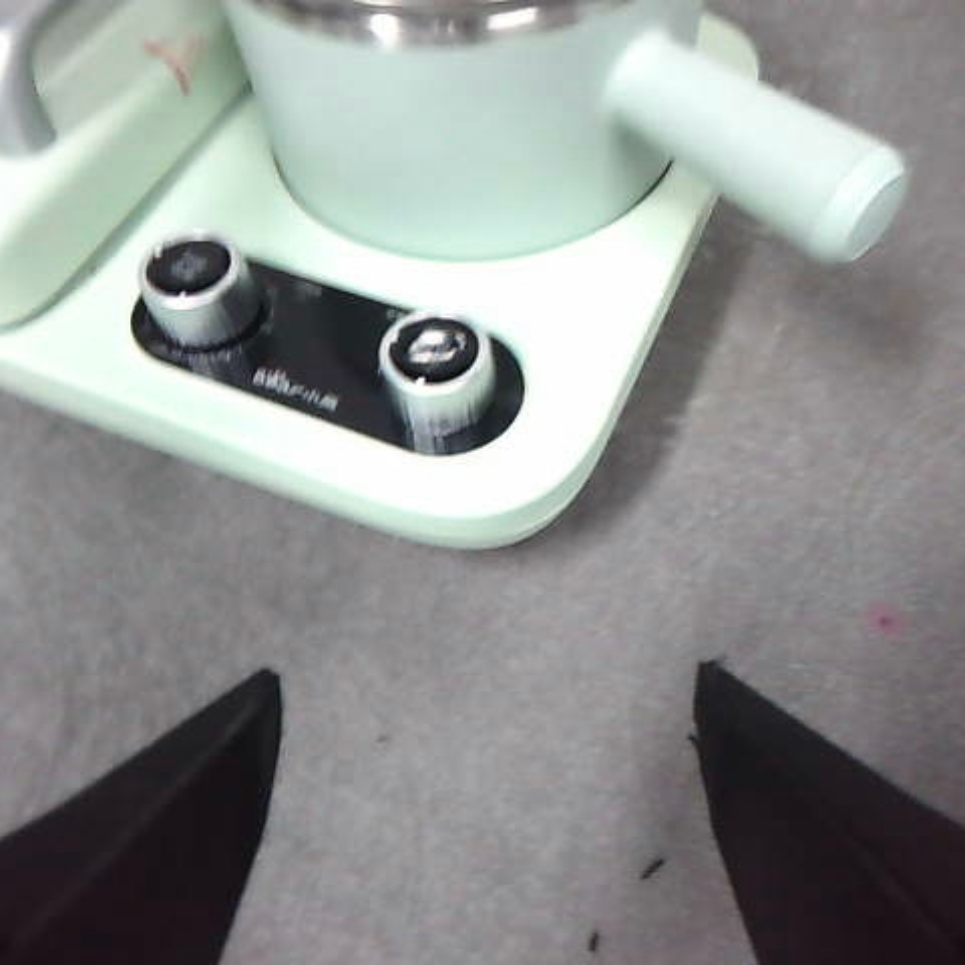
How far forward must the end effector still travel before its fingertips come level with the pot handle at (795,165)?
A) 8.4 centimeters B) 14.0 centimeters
B
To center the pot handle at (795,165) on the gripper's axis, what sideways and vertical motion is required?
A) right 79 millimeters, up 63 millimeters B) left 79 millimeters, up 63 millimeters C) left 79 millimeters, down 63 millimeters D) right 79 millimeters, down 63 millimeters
A
